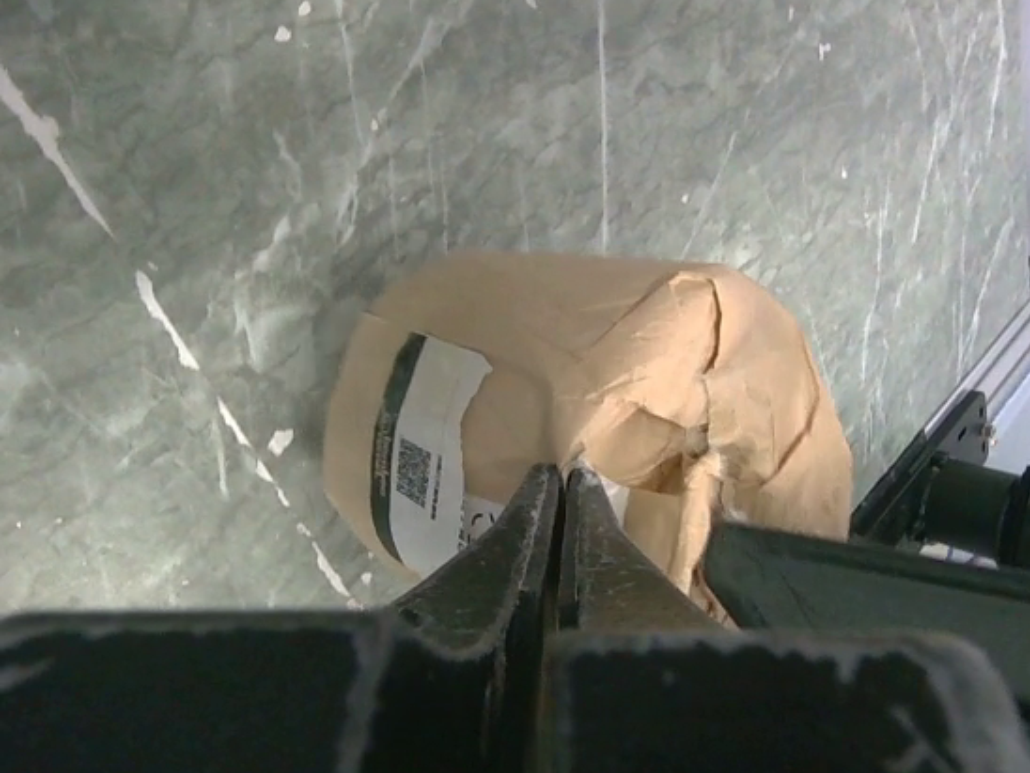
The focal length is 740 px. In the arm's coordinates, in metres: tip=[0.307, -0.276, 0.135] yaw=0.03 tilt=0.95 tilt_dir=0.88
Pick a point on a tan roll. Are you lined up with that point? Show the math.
Tan roll: at (564, 392)
Where the gripper would land if lowered straight down: (605, 489)
Gap right in the image ≈ -0.011 m
Gap up in the image ≈ 0.022 m
Image right, in the arm's axes = (cos(yaw), sin(yaw)) = (cos(0.03), sin(0.03)) = (1.000, 0.030)
Image up, in the arm's axes = (-sin(yaw), cos(yaw)) = (-0.030, 1.000)
Move = gap right × image right + gap up × image up = -0.011 × (1.000, 0.030) + 0.022 × (-0.030, 1.000) = (-0.012, 0.022) m
Target = tip + move = (0.307, -0.276) + (-0.012, 0.022) = (0.295, -0.254) m
Distance to move = √((-0.012)² + 0.022²) = 0.025 m
Lined up (within 0.02 m)? 0.025 ≥ 0.02, so no
